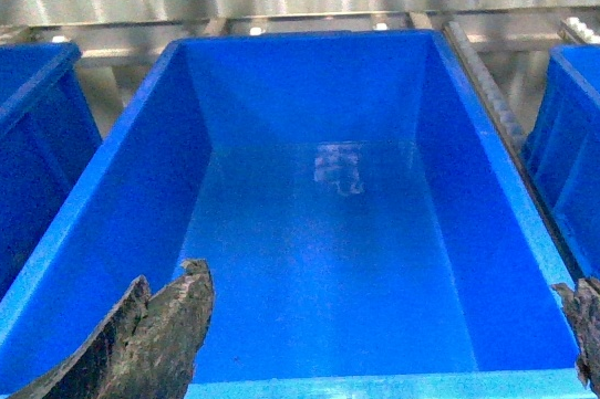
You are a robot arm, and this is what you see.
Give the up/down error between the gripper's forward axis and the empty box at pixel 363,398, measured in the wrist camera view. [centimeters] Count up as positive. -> -13.2
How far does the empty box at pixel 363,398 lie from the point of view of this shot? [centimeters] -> 22.1
